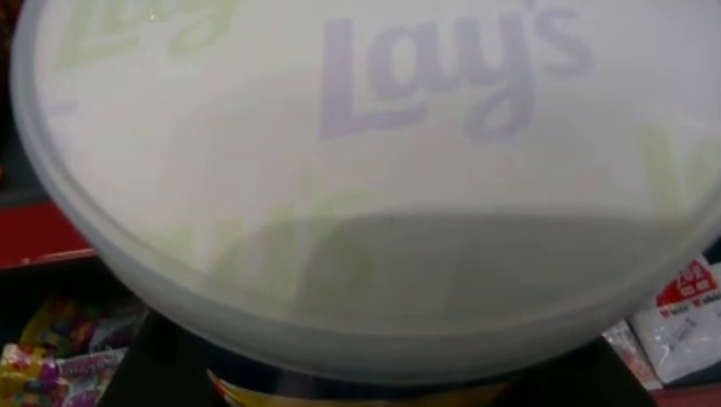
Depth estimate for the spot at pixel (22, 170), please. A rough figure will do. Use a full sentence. The spot at pixel (22, 170) has a depth from the camera of 353 mm.
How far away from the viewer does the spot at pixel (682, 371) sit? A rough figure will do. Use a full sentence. The camera sees the spot at pixel (682, 371) at a depth of 657 mm.
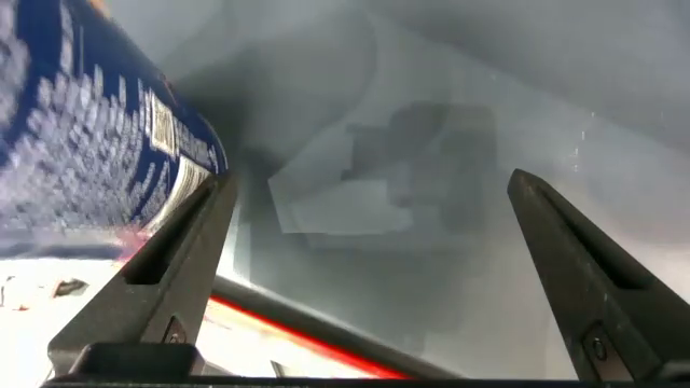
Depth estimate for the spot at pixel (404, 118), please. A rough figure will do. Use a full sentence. The spot at pixel (404, 118) has a depth from the camera of 167 mm.
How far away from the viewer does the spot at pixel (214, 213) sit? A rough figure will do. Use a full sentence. The camera sees the spot at pixel (214, 213) at a depth of 106 mm.
